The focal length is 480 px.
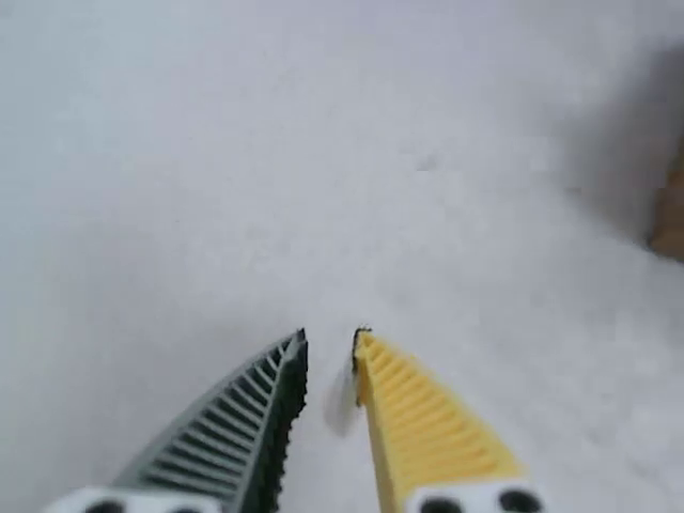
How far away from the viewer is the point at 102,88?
266mm

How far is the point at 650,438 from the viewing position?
0.519 feet

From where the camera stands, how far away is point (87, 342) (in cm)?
19.4

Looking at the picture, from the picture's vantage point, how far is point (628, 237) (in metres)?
0.195

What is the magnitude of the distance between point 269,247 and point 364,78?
109 millimetres

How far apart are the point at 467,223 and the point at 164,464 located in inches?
6.11

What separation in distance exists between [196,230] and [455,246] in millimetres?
114

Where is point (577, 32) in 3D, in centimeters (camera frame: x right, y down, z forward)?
(12.5, -12.1, 25.8)

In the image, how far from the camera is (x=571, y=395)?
6.57 inches

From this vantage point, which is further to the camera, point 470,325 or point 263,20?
point 263,20

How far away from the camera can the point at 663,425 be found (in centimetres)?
15.9

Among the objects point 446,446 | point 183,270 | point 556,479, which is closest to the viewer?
point 446,446

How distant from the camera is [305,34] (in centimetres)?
27.4

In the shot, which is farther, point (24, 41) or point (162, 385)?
point (24, 41)

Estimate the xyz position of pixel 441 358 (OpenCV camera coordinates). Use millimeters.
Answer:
(36, 37, 177)

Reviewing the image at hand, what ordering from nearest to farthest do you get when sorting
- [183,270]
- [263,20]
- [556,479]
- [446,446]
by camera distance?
1. [446,446]
2. [556,479]
3. [183,270]
4. [263,20]

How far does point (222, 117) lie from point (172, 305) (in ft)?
0.344

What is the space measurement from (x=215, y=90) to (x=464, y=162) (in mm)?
137

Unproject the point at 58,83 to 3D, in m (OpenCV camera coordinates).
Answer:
(-0.160, -0.098, 0.272)

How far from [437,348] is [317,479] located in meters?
0.062

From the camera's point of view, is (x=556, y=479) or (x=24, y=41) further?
(x=24, y=41)

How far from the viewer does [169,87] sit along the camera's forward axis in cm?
26.2

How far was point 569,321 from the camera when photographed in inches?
7.10
